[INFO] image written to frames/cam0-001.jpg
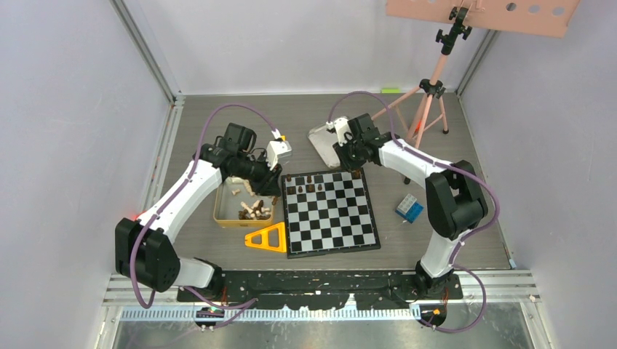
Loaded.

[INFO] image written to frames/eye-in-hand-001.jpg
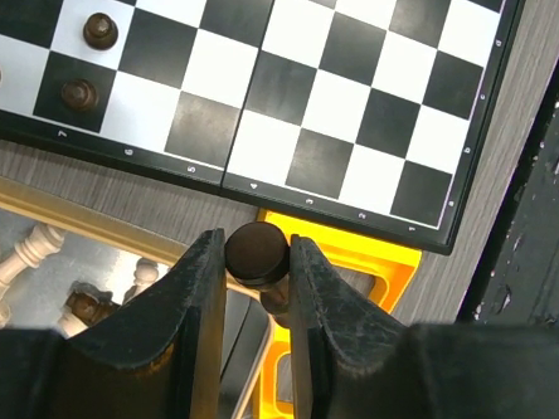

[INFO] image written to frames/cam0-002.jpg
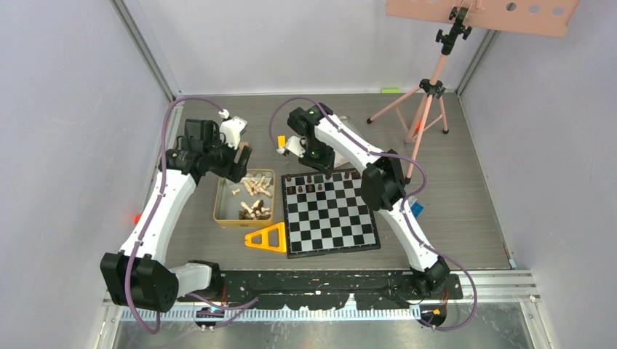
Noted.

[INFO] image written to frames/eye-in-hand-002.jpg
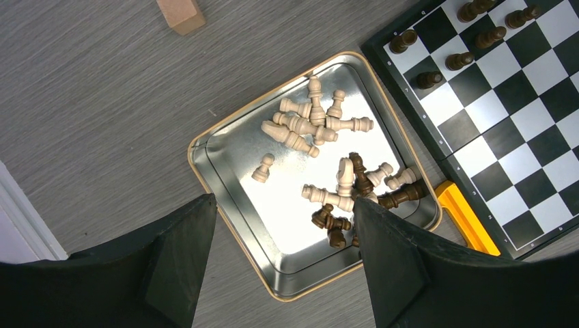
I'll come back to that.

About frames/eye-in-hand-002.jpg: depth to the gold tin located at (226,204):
0.317 m.
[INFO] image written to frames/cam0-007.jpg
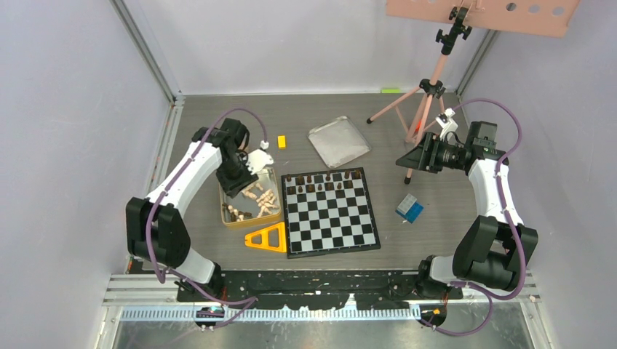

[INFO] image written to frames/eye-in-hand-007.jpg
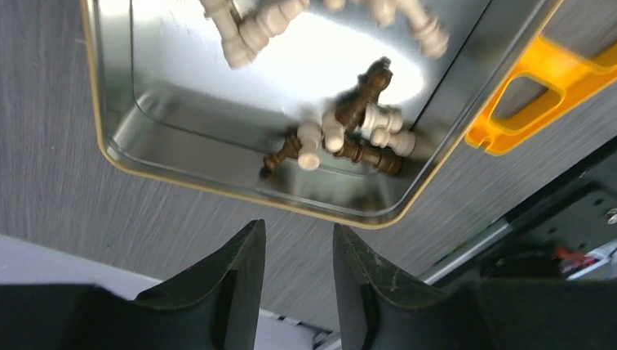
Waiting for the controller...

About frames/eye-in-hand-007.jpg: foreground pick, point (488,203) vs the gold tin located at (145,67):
The gold tin located at (145,67).
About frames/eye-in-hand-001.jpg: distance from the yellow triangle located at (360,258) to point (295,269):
0.193 m.
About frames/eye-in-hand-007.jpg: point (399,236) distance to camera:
0.326 m.
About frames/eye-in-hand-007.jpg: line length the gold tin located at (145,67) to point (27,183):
0.172 m.
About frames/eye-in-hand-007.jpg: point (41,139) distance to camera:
0.259 m.
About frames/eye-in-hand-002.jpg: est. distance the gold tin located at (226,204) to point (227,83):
0.129 m.
